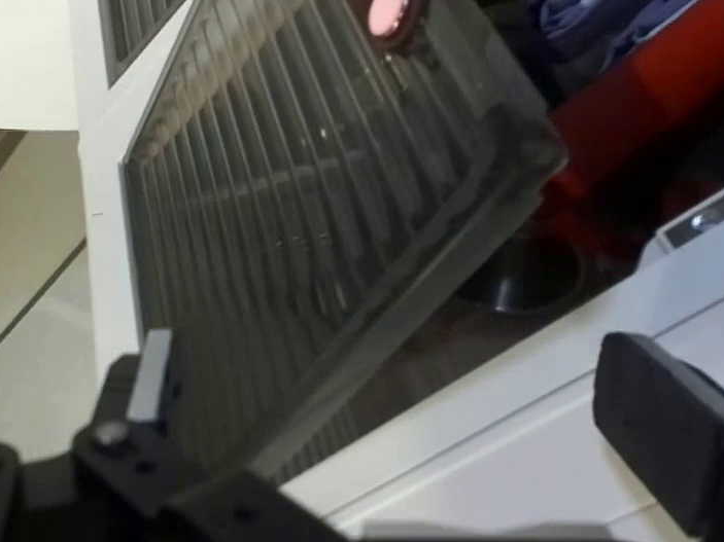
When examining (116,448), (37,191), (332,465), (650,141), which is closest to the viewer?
(116,448)

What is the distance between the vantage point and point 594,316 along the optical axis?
197mm

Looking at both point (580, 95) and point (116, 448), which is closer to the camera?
point (116, 448)

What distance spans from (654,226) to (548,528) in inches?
7.26

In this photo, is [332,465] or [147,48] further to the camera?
[147,48]

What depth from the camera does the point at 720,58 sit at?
304 mm

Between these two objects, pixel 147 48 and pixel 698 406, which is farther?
pixel 147 48

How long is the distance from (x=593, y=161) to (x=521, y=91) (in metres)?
0.098

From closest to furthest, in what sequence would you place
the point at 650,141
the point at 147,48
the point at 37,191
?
the point at 650,141
the point at 147,48
the point at 37,191

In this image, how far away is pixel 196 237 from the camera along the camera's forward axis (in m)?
0.323

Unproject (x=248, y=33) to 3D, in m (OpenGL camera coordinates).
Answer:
(-0.052, 0.110, -0.346)

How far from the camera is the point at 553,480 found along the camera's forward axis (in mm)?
190

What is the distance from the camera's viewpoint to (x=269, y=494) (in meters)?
0.093

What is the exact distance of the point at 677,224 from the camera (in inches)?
7.54

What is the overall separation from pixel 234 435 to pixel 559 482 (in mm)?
120

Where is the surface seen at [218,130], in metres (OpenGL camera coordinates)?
(-0.065, 0.064, -0.338)

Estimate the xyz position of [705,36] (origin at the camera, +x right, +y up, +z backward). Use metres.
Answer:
(0.126, 0.087, -0.305)

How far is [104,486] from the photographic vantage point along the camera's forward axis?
4.01 inches

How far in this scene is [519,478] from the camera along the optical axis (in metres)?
0.195

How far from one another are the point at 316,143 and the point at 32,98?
0.506 m

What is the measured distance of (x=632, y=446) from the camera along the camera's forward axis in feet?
0.513

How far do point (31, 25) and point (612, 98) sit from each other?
20.48 inches

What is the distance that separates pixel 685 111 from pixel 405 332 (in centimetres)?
15.1
